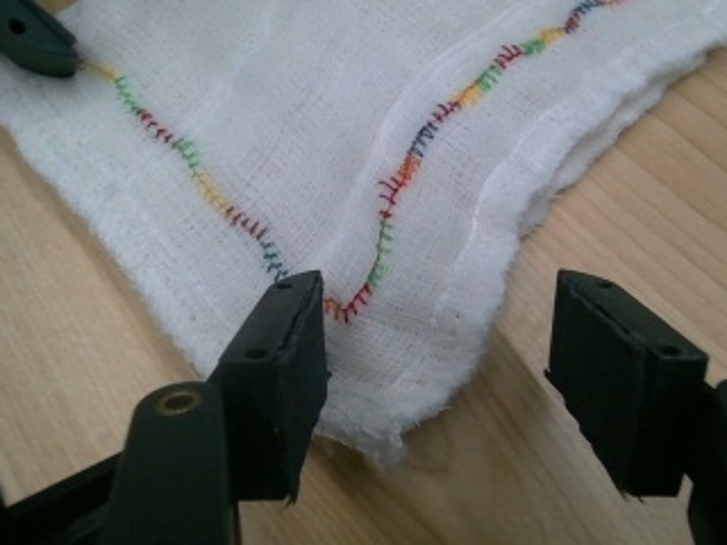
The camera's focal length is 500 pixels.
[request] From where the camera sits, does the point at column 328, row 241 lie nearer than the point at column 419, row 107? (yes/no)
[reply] yes
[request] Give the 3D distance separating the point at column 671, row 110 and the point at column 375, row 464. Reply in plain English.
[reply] Straight-line distance, the point at column 671, row 110 to the point at column 375, row 464: 13 centimetres.
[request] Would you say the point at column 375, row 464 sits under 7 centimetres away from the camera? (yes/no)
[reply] no
